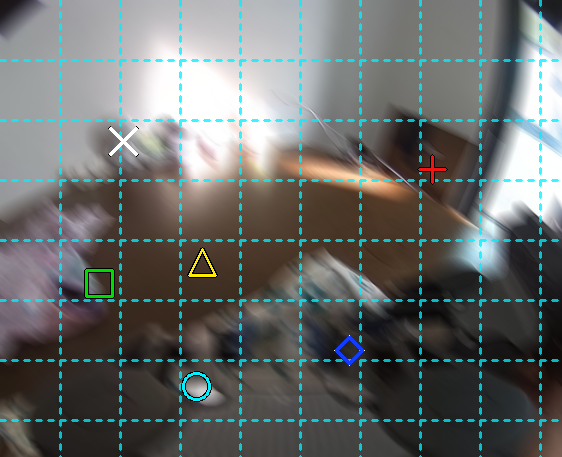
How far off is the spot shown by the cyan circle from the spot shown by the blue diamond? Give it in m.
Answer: 0.050 m.
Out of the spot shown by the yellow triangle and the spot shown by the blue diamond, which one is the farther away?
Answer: The spot shown by the yellow triangle.
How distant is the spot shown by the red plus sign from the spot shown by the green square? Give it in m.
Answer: 1.120 m.
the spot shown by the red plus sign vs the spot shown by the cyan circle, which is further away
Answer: The spot shown by the red plus sign.
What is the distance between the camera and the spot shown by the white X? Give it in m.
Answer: 0.470 m.
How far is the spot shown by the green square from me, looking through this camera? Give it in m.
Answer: 0.259 m.
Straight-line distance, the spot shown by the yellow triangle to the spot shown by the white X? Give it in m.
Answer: 0.402 m.
